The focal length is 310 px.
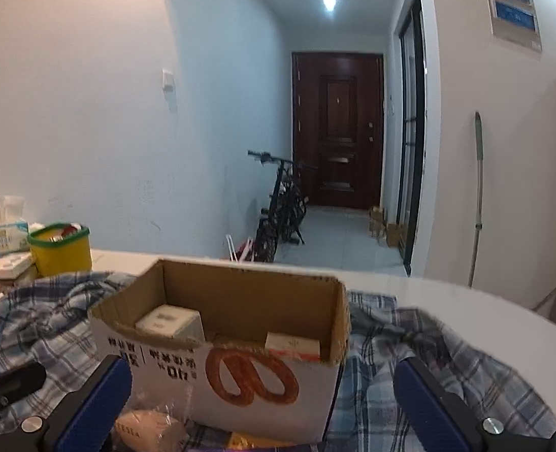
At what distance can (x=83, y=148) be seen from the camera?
2.910 feet

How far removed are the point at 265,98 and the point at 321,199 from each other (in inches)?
71.44

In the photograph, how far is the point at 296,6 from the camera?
279.3cm

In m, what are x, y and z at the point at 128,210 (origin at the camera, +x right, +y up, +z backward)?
(-0.597, 0.076, -1.160)

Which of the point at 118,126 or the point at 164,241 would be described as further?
the point at 164,241

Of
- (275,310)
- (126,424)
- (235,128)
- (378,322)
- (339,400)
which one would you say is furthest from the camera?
(235,128)

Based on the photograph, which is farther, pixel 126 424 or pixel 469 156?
pixel 469 156

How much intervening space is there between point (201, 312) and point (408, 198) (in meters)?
2.686

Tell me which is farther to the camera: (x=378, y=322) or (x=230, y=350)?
(x=378, y=322)

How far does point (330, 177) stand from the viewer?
13.839ft

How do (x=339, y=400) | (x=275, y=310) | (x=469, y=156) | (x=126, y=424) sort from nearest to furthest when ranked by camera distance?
(x=126, y=424), (x=339, y=400), (x=275, y=310), (x=469, y=156)

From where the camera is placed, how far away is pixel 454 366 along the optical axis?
0.864ft

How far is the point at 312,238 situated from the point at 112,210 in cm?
229.8

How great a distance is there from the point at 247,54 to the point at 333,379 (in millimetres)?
2634

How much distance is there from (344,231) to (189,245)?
2125mm

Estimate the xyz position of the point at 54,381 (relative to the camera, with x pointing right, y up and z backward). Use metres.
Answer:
(-0.244, -0.162, -0.244)

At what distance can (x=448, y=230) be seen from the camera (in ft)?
4.612

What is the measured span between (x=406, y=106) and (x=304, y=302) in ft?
9.632

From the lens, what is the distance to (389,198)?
3517mm

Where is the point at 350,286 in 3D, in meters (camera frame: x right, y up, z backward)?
(0.122, -0.099, -0.509)

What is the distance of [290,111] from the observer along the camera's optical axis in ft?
13.046

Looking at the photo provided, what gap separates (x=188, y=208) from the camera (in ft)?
5.364

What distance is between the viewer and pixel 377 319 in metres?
0.357
